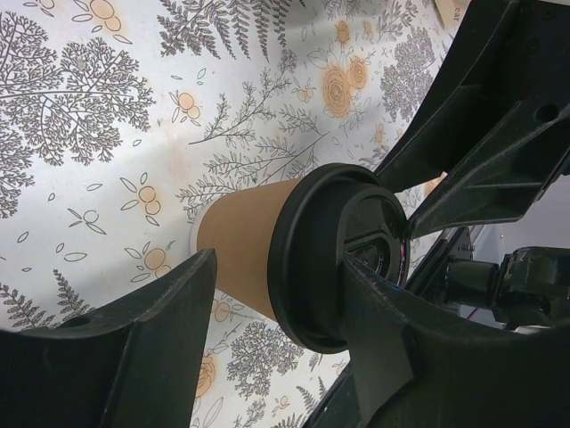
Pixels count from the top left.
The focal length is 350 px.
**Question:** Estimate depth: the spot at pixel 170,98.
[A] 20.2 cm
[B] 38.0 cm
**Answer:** A

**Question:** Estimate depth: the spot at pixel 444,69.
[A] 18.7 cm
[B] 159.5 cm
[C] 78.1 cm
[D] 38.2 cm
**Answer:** A

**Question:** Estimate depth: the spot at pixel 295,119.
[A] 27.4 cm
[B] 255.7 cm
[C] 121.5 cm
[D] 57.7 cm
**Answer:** A

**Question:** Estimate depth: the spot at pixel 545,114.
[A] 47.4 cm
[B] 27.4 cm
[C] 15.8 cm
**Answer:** C

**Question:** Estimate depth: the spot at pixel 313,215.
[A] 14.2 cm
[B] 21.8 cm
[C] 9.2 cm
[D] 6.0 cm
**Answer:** A

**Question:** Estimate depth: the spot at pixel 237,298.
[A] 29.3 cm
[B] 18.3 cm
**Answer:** B

